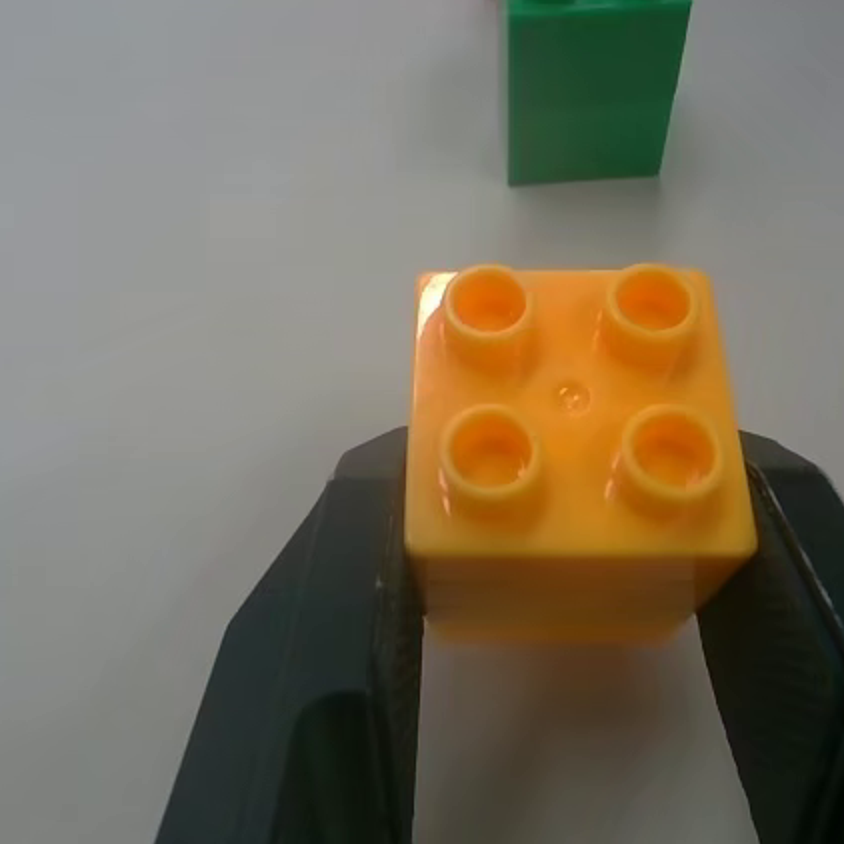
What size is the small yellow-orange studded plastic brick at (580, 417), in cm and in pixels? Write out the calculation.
Physical size ~ 4.1 cm
Endpoints: (580, 271), (580, 639)
Size in pixels = 639 - 271 = 368 px
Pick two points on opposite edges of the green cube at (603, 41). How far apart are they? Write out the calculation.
Physical size ~ 3.0 cm
Endpoints: (504, 46), (684, 38)
Size in pixels = sqrt((684 - 504)**2 + (46 - 38)**2) = 180 px
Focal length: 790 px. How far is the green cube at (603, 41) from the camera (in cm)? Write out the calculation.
Depth = focal length * physical size / size in pixels = 790 * 3.0 / 180 = 13.2 cm
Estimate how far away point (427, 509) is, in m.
0.07
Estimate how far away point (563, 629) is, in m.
0.09
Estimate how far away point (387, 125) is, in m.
0.16
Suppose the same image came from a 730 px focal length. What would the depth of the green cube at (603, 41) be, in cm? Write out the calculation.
Depth = focal length * physical size / size in pixels = 730 * 3.0 / 180 = 12.2 cm
